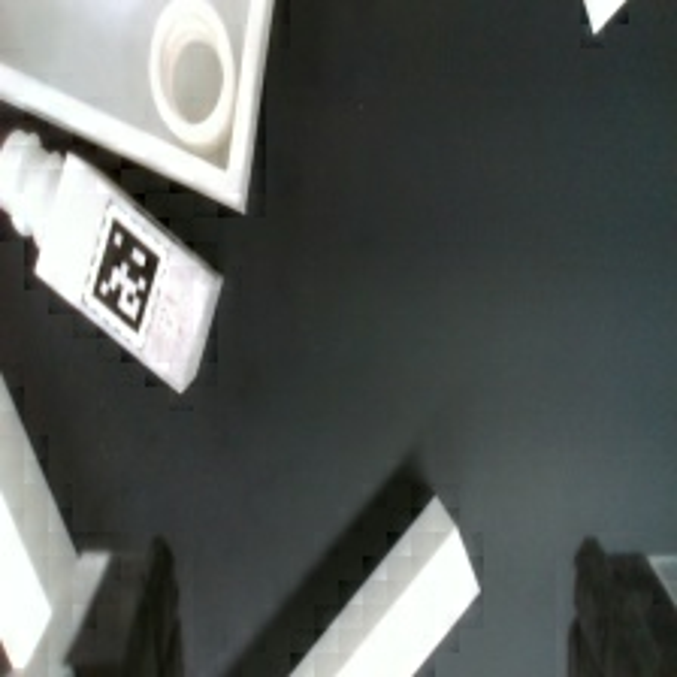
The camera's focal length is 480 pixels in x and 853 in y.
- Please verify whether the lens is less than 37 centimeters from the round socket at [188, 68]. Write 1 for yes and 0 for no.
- 1
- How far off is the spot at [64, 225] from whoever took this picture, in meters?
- About 0.190 meters.
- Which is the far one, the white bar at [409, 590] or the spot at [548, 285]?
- The spot at [548, 285].
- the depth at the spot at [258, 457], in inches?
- About 9.1 inches.
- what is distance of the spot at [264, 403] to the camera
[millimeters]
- About 231 millimeters.
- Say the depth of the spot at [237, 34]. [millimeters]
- About 219 millimeters.
